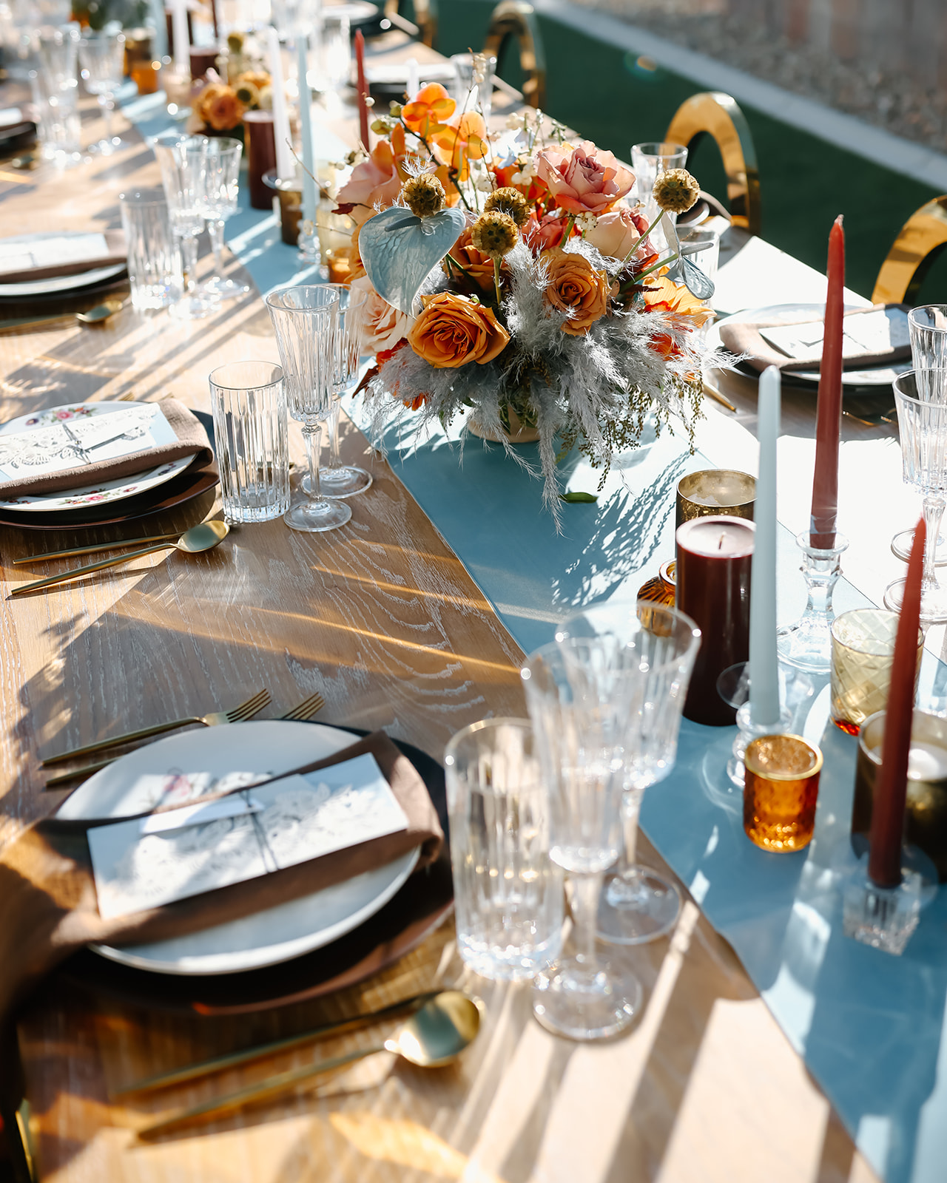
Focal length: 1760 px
Width-wise, the white dinner plate @ (272, 922) comes in at 20.8 centimetres.
The camera's distance to the maroon taper candle @ (897, 735) comes out to 106.5 centimetres.
The vector from the maroon taper candle @ (897, 735) to the clear stemmed goblet @ (583, 825) has a length of 20.5 centimetres.
In the real world, the longest dimension of the gold spoon @ (406, 1042) is about 21.1 centimetres.
The overall length of the white lit candle @ (763, 561) works out to 23.6 centimetres.
The clear stemmed goblet @ (583, 825) lies at roughly 101.4 centimetres from the camera.
From the viewpoint of this photo, the white lit candle @ (763, 561) is 115.6 centimetres away.
